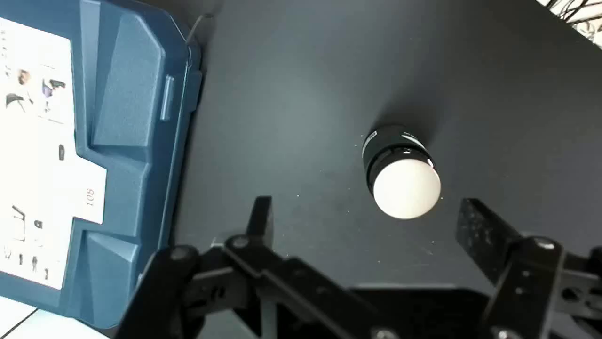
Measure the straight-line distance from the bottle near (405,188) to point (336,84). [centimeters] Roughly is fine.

roughly 15 cm

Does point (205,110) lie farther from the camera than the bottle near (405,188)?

yes

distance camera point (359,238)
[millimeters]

roughly 441 mm

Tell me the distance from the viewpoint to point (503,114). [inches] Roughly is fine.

roughly 15 in

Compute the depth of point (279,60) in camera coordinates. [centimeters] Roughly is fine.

roughly 38 cm

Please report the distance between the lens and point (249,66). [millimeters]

roughly 385 mm

